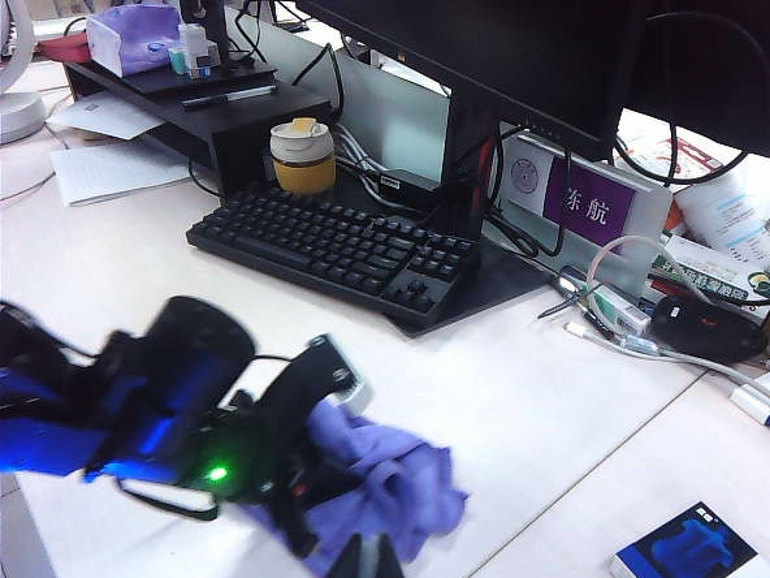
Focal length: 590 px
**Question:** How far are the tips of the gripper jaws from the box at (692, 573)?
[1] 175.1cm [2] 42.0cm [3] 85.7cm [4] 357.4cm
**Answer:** 2

